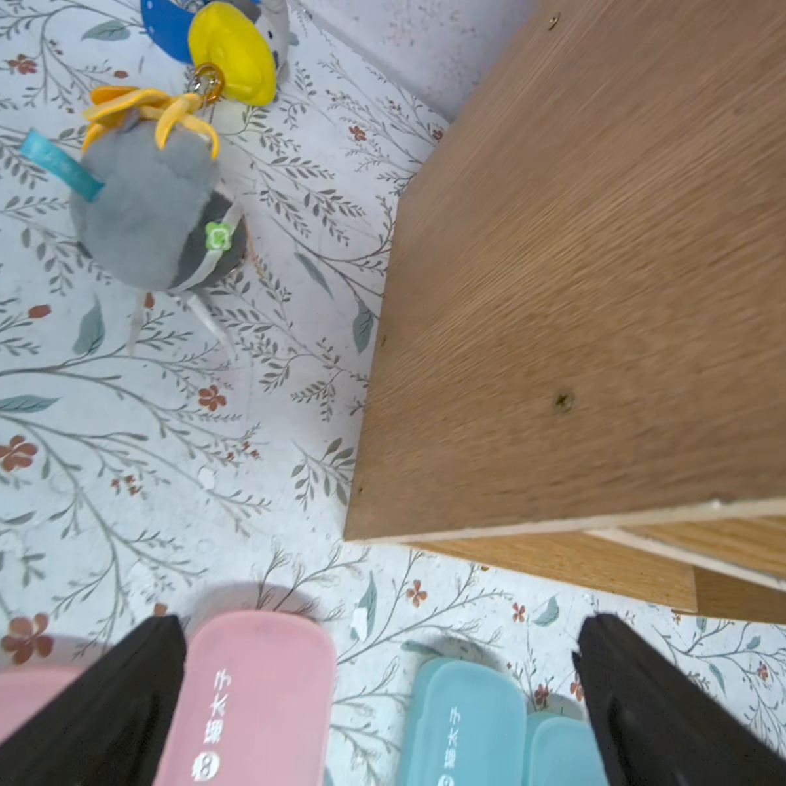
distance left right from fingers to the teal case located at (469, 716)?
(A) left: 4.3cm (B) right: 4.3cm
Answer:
B
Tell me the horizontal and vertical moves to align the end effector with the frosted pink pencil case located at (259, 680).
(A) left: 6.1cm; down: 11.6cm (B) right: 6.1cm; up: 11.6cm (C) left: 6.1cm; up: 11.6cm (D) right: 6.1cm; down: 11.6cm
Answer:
A
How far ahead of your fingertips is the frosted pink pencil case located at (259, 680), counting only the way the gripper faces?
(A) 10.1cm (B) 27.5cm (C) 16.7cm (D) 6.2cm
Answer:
D
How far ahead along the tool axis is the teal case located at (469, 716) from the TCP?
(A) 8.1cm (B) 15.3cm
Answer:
A
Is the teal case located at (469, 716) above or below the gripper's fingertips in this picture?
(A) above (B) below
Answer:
B
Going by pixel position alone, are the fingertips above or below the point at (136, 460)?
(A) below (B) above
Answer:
A
